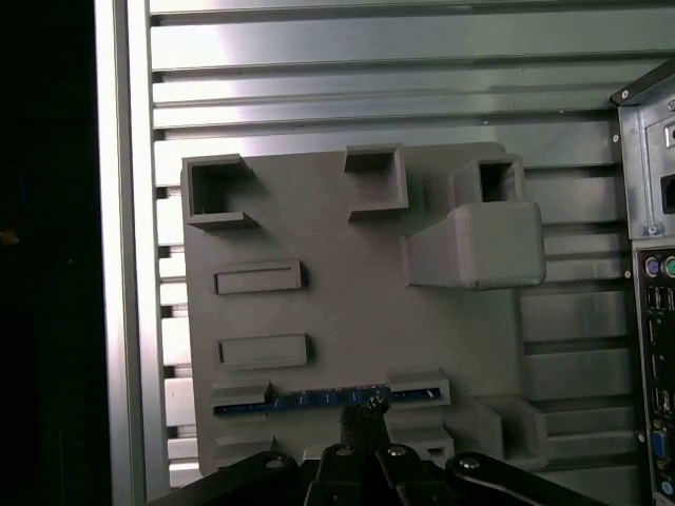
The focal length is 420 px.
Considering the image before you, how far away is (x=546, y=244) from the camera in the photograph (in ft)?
0.934

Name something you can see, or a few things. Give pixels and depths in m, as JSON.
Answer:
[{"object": "fixture", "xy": [348, 307], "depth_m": 0.271}]

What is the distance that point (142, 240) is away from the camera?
10.91 inches

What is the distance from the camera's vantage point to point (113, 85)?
0.916 ft

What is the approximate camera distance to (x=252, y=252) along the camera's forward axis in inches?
10.67

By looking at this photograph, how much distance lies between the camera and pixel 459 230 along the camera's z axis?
13.9 centimetres

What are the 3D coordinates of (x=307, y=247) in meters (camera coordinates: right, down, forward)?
(-0.019, -0.007, 0.272)

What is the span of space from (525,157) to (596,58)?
0.290 ft

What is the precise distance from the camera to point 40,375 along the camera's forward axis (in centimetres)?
103.7

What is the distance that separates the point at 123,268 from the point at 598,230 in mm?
324

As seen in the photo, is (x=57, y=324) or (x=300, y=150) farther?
(x=57, y=324)

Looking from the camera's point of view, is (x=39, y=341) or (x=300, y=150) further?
(x=39, y=341)

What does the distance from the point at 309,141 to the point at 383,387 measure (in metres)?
0.167

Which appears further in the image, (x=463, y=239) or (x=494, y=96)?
(x=494, y=96)

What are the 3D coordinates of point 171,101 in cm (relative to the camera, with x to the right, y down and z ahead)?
(-11.2, -10.7, 28.2)

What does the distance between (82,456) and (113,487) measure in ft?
3.147

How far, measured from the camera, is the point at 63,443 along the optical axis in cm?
103.0

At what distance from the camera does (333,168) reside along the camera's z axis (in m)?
0.273
